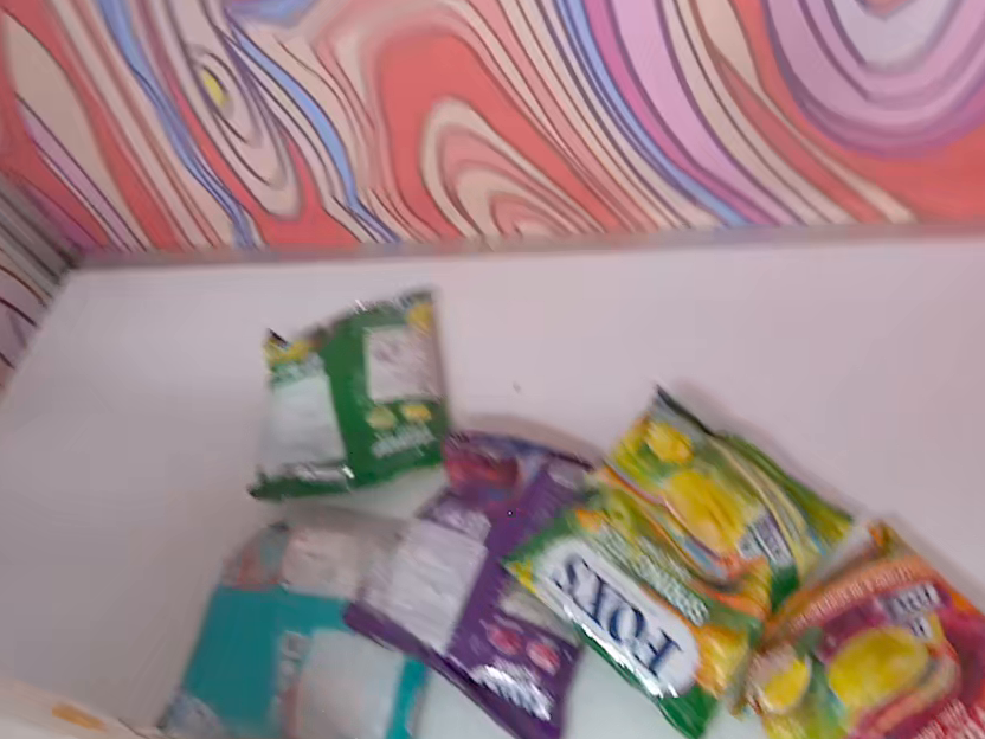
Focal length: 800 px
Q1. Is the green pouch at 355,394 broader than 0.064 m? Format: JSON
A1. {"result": true}

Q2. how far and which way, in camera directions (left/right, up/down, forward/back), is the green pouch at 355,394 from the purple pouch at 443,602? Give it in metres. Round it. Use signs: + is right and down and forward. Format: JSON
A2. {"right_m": -0.08, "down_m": -0.11, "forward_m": 0.11}

